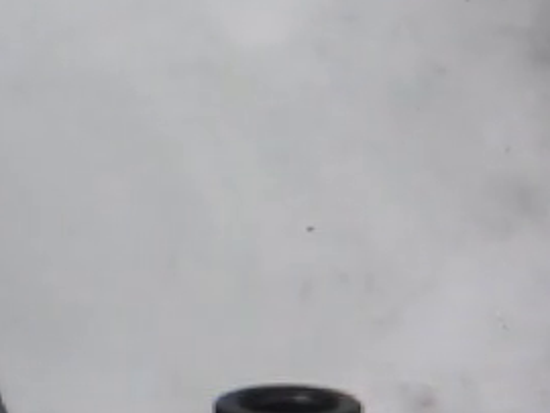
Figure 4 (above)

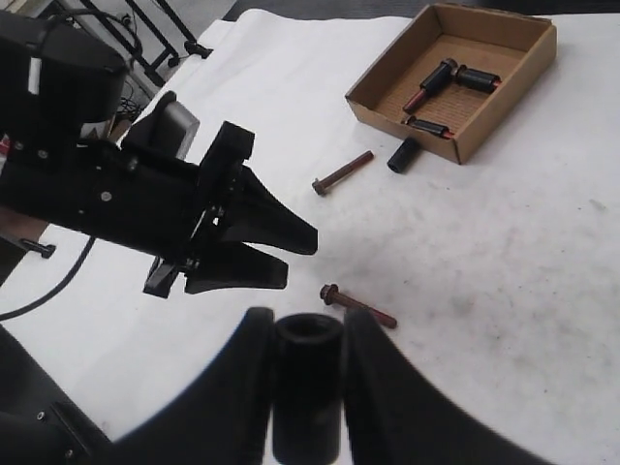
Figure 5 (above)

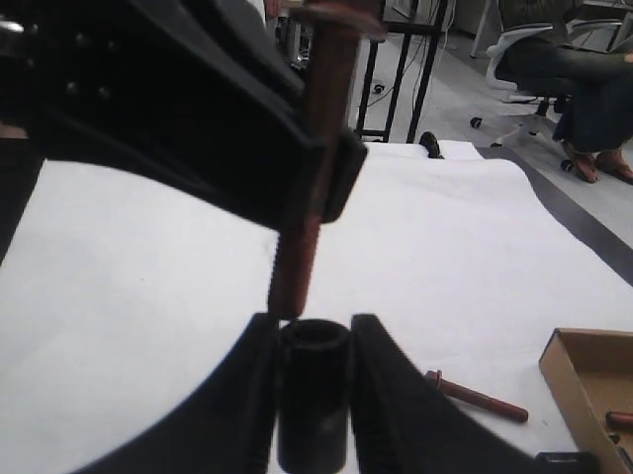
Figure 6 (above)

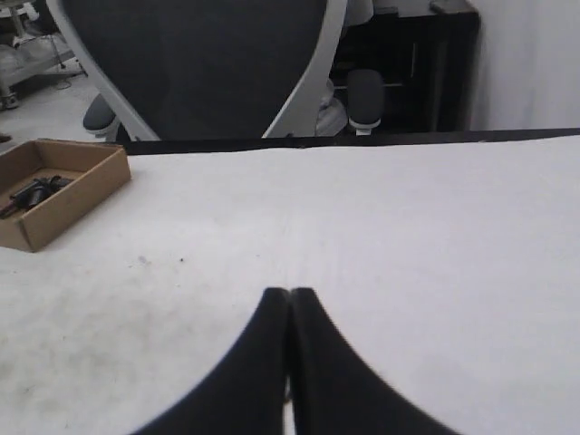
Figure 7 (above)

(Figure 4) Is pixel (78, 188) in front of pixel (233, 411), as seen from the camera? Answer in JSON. {"answer": false}
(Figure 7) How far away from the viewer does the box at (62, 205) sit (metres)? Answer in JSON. {"answer_m": 0.460}
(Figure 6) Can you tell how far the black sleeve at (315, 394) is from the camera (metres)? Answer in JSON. {"answer_m": 0.103}
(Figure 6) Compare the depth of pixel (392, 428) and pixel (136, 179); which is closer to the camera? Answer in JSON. {"answer": "pixel (392, 428)"}
